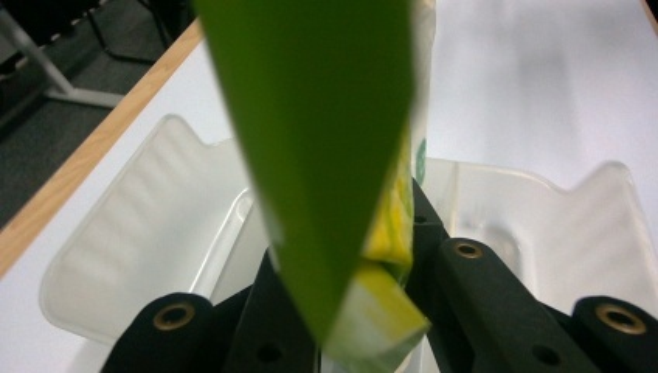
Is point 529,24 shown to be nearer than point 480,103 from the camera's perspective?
No

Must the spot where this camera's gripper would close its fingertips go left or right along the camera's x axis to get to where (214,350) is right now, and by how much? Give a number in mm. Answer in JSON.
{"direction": "left", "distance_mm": 32}

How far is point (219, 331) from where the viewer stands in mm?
64

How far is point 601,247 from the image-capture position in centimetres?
21.5

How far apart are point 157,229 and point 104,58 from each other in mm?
2005

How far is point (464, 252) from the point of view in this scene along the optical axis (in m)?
0.076

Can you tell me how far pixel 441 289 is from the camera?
73 millimetres

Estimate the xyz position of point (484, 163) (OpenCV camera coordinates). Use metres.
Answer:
(0.125, -0.017, 0.266)

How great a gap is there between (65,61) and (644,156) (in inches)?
91.44

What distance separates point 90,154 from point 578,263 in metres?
0.432

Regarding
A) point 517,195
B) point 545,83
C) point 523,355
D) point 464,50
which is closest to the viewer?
point 523,355

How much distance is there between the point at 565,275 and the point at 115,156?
1.250 feet

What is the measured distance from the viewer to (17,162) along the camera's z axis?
1.341 metres

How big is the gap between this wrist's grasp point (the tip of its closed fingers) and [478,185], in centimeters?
17.6

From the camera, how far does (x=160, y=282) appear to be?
0.199 m

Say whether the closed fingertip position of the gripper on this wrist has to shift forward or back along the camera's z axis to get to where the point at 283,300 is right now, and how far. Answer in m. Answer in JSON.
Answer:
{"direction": "back", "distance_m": 0.047}

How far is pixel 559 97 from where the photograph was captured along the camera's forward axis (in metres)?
0.301

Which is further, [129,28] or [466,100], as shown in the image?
[129,28]

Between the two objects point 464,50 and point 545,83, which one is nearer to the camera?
point 545,83

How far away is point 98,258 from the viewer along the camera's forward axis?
0.535ft

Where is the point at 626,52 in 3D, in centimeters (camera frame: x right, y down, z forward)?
(29.3, -13.1, 32.7)

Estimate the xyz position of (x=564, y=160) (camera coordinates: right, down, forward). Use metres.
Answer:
(0.184, -0.020, 0.259)

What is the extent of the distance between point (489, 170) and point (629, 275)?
0.347ft

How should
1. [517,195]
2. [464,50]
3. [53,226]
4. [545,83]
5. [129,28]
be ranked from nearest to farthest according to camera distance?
1. [517,195]
2. [53,226]
3. [545,83]
4. [464,50]
5. [129,28]

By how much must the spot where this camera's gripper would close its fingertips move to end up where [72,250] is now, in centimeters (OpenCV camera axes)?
(-12.8, 2.3, 4.0)

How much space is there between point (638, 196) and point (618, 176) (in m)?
0.019

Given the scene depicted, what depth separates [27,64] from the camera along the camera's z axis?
179.0cm
